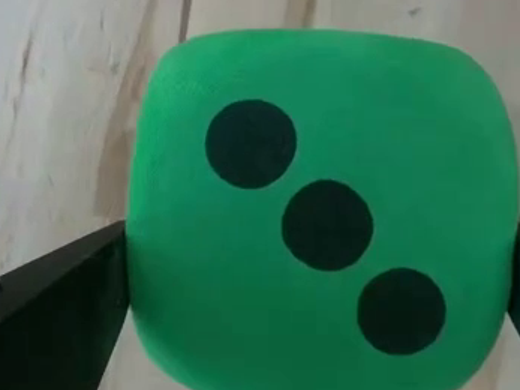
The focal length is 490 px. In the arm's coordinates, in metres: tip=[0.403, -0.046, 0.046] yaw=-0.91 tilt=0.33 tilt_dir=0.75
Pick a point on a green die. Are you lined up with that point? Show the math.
Green die: pixel (321, 224)
Spot straight below the gripper: (317, 237)
Error right in the picture ≈ -0.001 m
Error up in the picture ≈ 0.006 m
Picture right, in the arm's axes = (cos(yaw), sin(yaw)) = (cos(-0.91), sin(-0.91)) = (0.614, -0.790)
Picture up, in the arm's axes = (-sin(yaw), cos(yaw)) = (0.790, 0.614)
Move = error right × picture right + error up × picture up = -0.001 × (0.614, -0.790) + 0.006 × (0.790, 0.614) = (0.004, 0.004) m
New position = tip + move = (0.403, -0.046) + (0.004, 0.004) = (0.407, -0.042) m
Length of the move = √(0.004² + 0.004²) = 0.006 m
Lined up (within 0.02 m)? 0.006 < 0.02, so yes
